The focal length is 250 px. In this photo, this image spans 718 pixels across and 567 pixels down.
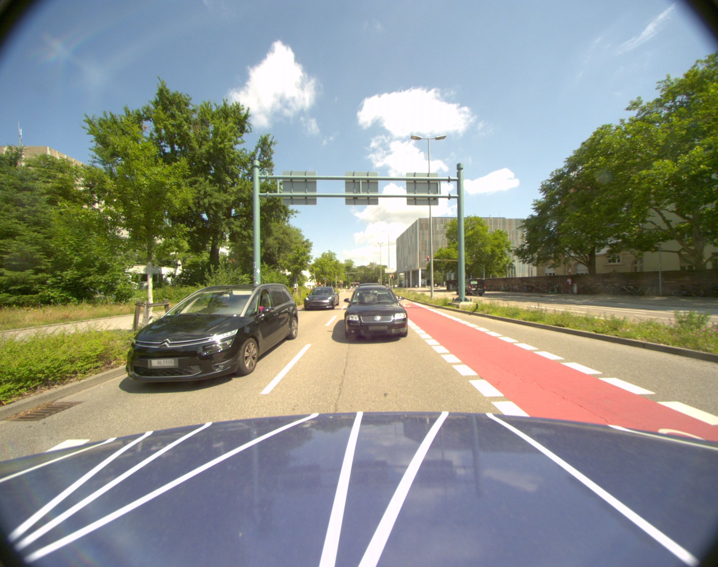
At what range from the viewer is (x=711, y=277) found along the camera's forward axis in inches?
770

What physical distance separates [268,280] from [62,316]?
18.4 meters

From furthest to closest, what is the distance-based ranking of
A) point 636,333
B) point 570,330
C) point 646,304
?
point 646,304, point 570,330, point 636,333

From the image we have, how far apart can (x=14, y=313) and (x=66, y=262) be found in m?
2.79

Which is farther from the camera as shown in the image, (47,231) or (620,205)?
(620,205)

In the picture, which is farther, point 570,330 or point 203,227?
point 203,227

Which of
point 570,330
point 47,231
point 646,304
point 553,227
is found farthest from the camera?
point 553,227

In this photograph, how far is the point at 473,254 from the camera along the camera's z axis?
5012cm

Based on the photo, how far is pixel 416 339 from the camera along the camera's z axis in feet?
23.9

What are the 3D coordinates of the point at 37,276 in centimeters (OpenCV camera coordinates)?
(-1595, -48, 1245)

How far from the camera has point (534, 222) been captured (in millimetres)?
28337

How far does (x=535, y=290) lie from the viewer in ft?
113

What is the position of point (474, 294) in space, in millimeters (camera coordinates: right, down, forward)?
(14640, 1033, 32379)

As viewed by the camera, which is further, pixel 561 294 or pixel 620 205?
pixel 561 294

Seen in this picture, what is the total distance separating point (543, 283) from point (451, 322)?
31799 mm

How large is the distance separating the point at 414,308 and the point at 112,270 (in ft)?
53.5

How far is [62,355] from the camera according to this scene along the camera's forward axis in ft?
14.5

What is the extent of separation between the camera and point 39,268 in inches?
473

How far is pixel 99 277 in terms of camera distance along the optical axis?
44.6 ft

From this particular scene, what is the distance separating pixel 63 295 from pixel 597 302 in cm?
3504

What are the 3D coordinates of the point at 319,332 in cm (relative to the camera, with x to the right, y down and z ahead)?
(-144, 163, 894)

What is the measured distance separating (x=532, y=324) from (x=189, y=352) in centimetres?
923

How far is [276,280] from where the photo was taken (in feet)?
104
